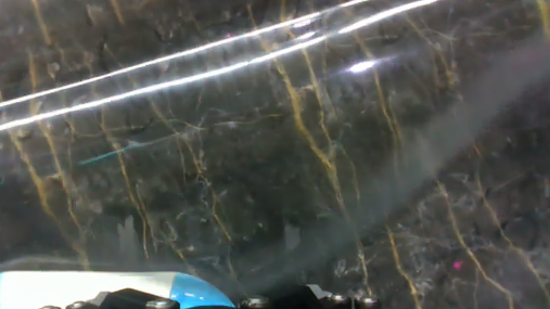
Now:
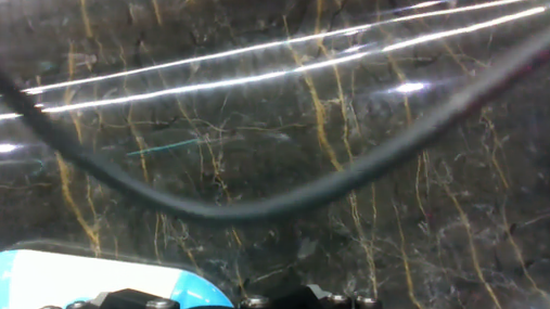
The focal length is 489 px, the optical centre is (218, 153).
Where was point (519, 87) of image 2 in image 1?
[482, 56]
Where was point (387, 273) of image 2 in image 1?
[374, 250]
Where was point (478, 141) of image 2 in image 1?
[450, 113]
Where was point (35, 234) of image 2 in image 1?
[18, 254]
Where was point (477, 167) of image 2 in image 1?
[450, 138]
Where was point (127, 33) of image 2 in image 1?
[88, 36]
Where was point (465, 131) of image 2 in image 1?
[436, 104]
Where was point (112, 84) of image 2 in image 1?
[80, 91]
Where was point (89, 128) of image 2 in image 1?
[62, 140]
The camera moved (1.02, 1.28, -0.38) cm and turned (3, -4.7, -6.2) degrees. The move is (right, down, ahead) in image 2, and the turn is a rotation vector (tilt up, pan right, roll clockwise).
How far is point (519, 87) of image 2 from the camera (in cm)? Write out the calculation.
Same point in image 1: (482, 56)
Lens distortion: small
With the camera's turn undone = (482, 56) rotated by (-3, 4.7, 6.2) degrees = (542, 111)
Shift in y = 111 - 87 = 24 px
Pixels from centre = 111 - 153 = -42 px
Depth = (focal length * move down - pixels from centre * move ahead) / shift = (489 * 1.28 - (-42) * (-0.38)) / 24 = (625.92 - 15.96) / 24 = 609.96 / 24 = 25.4 cm
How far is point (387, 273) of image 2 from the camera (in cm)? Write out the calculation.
Same point in image 1: (374, 250)
Lens distortion: small
With the camera's turn undone = (374, 250) rotated by (-3, 4.7, 6.2) degrees = (408, 299)
Shift in y = 299 - 273 = 26 px
Pixels from centre = 299 - 153 = 146 px
Depth = (focal length * move down - pixels from centre * move ahead) / shift = (489 * 1.28 - 146 * (-0.38)) / 26 = (625.92 - (-55.48)) / 26 = 681.4 / 26 = 26.2 cm
